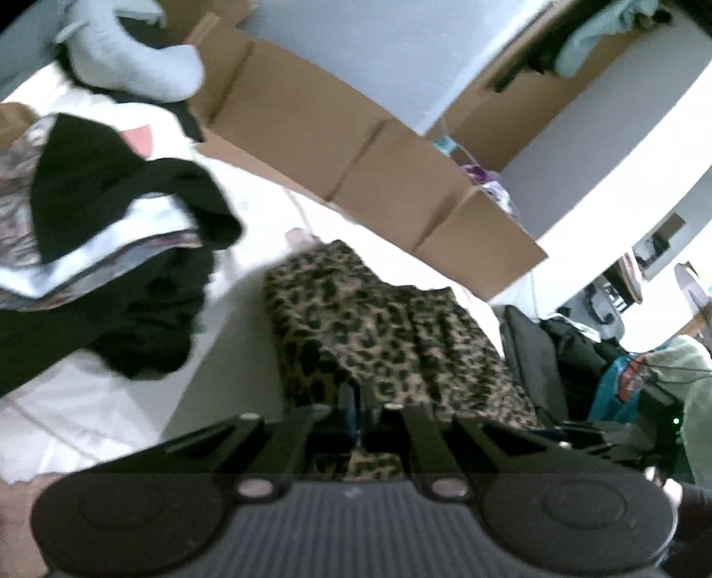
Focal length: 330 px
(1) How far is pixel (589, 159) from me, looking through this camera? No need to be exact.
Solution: 568 millimetres.
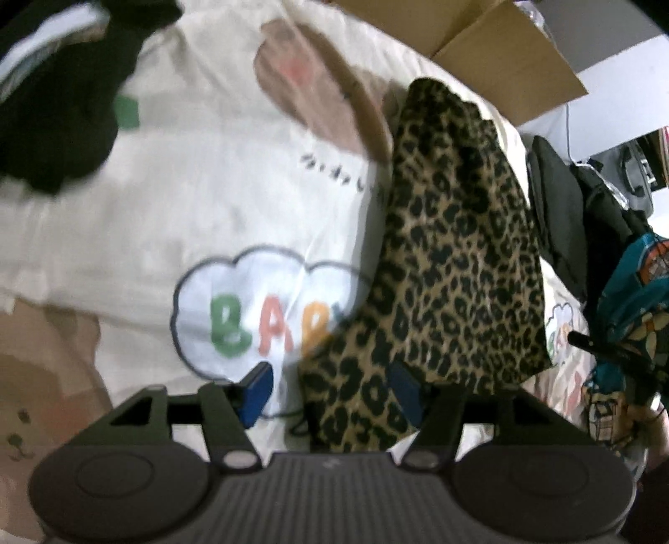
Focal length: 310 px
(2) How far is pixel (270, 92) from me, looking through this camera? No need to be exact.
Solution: 243 millimetres.
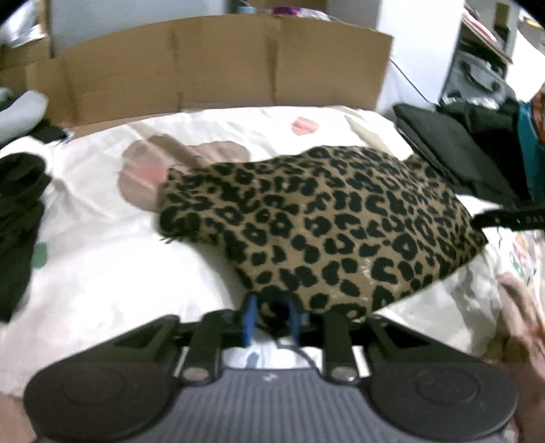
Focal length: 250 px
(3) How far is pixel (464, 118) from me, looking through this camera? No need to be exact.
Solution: 472 millimetres.
